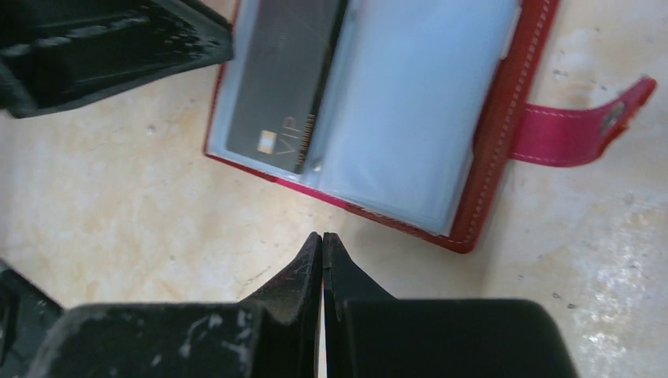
Give the depth of point (629, 52) relative to the camera.

11.5 cm.

Give the depth of point (569, 176) relative to the camera.

12.3 cm.

Give the depth of point (86, 206) relative to the camera.

27.3 cm.

Give the depth of point (624, 271) relative to the camera.

11.5 cm.

Give the depth of point (397, 252) relative to the camera.

15.2 cm.

